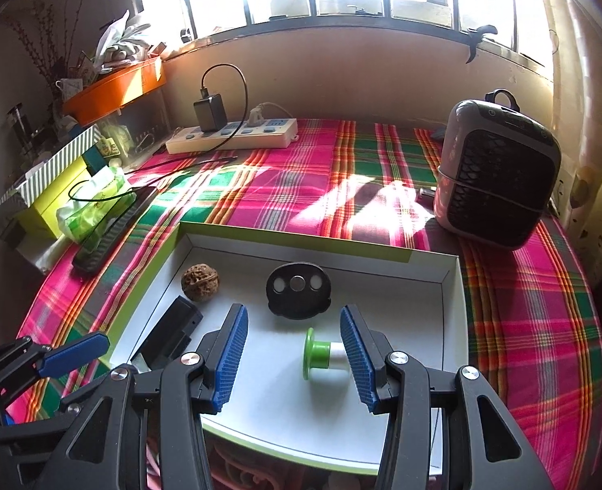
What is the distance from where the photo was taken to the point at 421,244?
0.216m

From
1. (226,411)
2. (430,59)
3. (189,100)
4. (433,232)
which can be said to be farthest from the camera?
(189,100)

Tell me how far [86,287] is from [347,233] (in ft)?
1.008

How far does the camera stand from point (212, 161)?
355mm

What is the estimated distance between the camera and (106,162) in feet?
1.517

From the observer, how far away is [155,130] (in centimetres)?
48.8

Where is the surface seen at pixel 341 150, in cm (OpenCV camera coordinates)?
(6.1, -14.0, 35.2)

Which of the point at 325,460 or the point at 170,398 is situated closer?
the point at 170,398

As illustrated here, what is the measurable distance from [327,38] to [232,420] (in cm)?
56.0

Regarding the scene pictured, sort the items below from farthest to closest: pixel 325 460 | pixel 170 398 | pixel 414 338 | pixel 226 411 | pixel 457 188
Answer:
pixel 457 188, pixel 414 338, pixel 226 411, pixel 325 460, pixel 170 398

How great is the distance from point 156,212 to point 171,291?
0.143 metres

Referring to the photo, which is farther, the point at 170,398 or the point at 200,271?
the point at 200,271

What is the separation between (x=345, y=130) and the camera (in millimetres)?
406

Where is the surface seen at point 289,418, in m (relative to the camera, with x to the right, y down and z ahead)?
(-0.006, 0.109, 0.129)

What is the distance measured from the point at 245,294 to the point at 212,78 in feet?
1.687

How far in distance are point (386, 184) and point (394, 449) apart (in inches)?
11.20

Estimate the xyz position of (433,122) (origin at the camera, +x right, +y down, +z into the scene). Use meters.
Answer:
(0.270, -0.246, 0.408)

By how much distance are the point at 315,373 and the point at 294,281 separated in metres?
0.065

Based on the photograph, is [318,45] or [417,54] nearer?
[417,54]

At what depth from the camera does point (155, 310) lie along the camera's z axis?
0.188 m

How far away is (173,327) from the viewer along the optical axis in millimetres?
152

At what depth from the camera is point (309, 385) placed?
144 millimetres

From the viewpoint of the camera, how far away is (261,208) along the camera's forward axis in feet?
0.879
